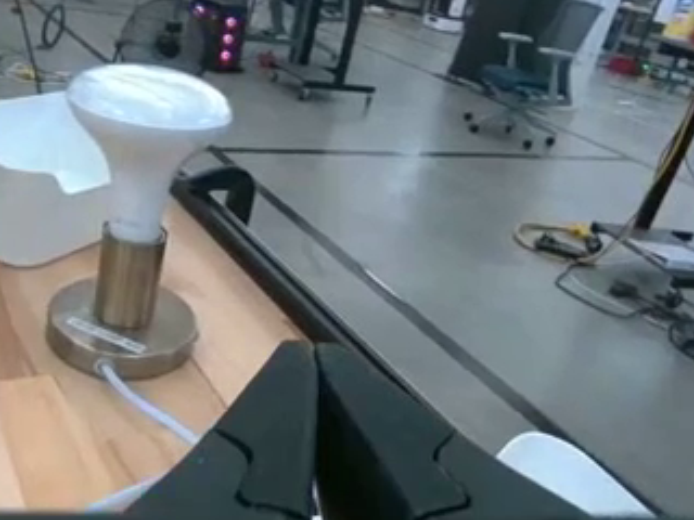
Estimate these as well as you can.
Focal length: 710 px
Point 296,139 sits 3.9 meters from the camera.
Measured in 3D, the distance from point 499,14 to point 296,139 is 2.2 meters.
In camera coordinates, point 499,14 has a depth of 5.2 meters.
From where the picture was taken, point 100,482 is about 0.3 meters away.
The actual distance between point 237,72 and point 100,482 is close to 4.8 meters.
